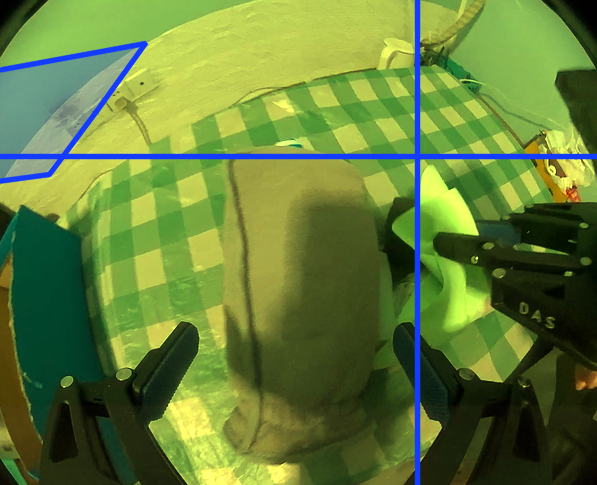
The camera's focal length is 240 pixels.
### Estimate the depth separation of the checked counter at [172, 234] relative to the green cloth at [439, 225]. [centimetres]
It's 6.6 cm deeper.

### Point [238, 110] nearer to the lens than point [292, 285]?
no

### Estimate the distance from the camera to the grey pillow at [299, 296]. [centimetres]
It's roughly 11.9 cm from the lens.

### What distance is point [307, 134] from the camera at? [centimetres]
About 24.6 cm.

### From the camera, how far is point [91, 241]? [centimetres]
Its depth is about 21.1 cm.

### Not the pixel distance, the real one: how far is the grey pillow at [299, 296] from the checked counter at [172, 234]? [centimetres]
Just about 15.5 cm.

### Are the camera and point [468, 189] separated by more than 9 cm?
yes

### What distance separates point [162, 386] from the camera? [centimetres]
Somewhere near 6.4 cm.

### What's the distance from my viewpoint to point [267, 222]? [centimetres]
About 14.2 cm.

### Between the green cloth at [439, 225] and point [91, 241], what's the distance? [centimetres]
They're about 35.7 cm apart.

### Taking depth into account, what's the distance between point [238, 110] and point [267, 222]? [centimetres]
18.3 cm

